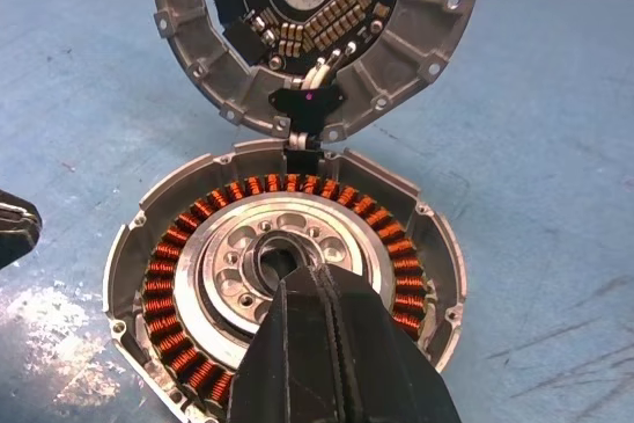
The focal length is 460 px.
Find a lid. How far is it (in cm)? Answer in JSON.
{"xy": [352, 31], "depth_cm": 13.6}
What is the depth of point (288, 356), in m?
0.07
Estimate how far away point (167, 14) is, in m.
0.14
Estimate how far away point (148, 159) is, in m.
0.20
